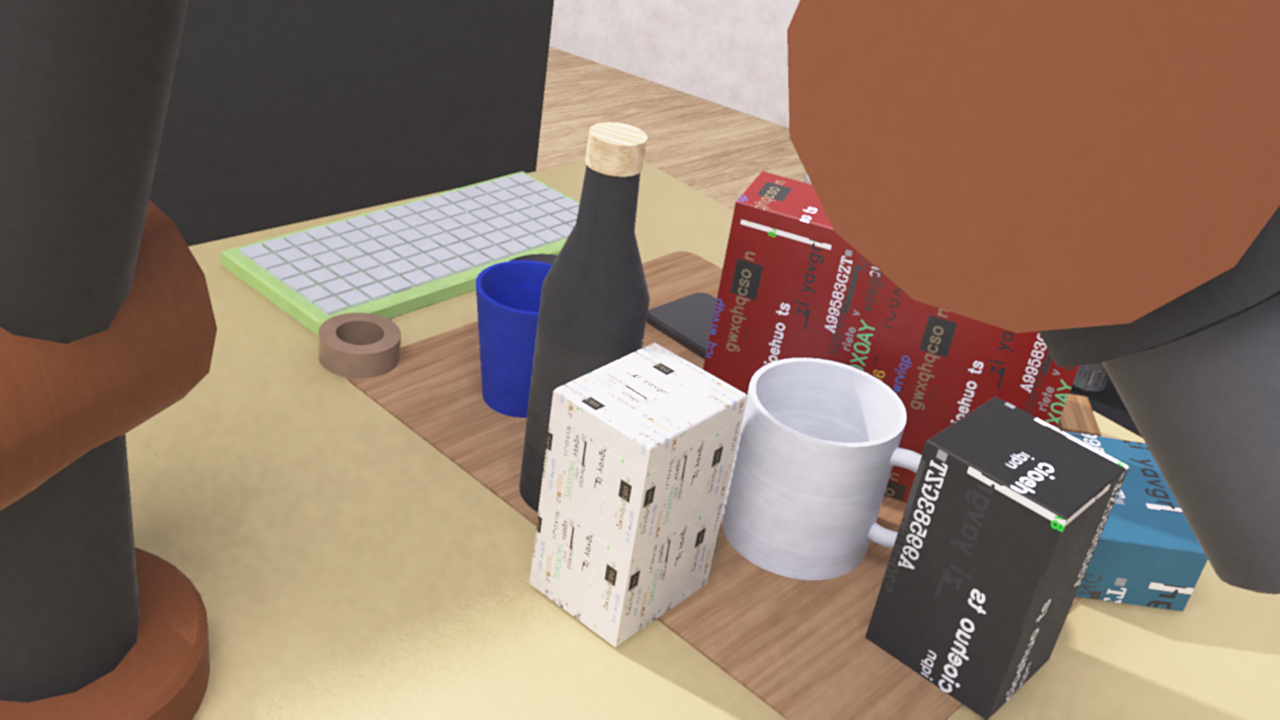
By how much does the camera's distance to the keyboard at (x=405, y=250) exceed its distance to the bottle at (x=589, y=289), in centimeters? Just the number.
30.2
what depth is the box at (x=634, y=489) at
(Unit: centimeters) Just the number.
62.2
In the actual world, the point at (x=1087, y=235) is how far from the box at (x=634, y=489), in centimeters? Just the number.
37.2
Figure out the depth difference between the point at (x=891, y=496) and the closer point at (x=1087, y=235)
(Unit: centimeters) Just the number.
54.6
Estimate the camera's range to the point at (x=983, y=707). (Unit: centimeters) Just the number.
66.2
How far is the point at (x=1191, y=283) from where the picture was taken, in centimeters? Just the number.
26.9
